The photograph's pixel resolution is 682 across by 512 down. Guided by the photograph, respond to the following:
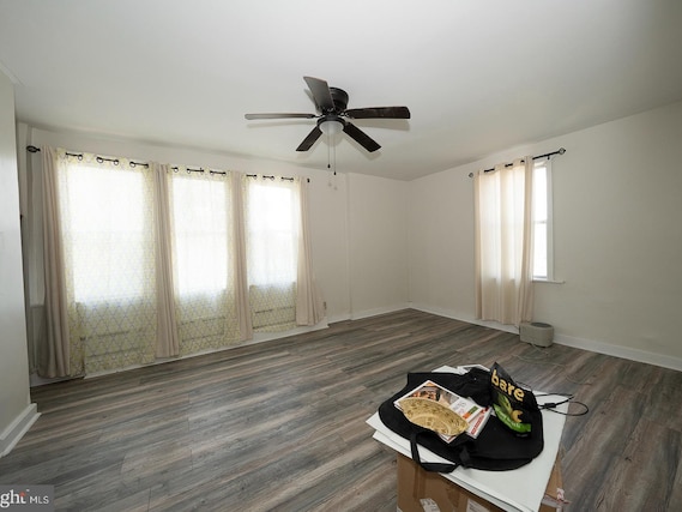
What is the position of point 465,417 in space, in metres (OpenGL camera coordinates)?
(0.48, -0.62, -0.98)

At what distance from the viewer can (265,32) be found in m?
1.58

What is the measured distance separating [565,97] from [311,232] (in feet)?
11.1

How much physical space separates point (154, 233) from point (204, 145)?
1.20 metres

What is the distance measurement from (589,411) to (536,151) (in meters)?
2.98

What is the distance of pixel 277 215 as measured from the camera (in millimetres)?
3898

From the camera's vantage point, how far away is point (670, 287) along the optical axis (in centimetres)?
244

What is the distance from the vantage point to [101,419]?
2202 mm

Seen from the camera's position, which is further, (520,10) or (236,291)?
(236,291)

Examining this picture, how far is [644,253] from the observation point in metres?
2.57

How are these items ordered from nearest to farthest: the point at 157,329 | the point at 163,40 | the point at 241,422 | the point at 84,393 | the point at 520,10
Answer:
1. the point at 520,10
2. the point at 163,40
3. the point at 241,422
4. the point at 84,393
5. the point at 157,329

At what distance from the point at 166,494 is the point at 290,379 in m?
1.30

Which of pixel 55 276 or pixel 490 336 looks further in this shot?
pixel 490 336

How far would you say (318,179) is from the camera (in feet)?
14.2

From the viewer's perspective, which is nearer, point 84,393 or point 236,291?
point 84,393

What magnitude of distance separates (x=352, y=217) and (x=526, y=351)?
3.19 metres

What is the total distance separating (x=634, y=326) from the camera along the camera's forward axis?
2.65 meters

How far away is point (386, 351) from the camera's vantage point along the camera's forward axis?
3.21 metres

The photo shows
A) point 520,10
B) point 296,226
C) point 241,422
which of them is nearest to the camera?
point 520,10

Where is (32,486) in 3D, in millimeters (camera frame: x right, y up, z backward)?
(-1708, -1283, -1561)

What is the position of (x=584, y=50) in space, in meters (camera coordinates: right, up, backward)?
(1.63, 1.37, -1.66)

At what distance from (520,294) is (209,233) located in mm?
4215

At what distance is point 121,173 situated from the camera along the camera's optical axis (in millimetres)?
3048
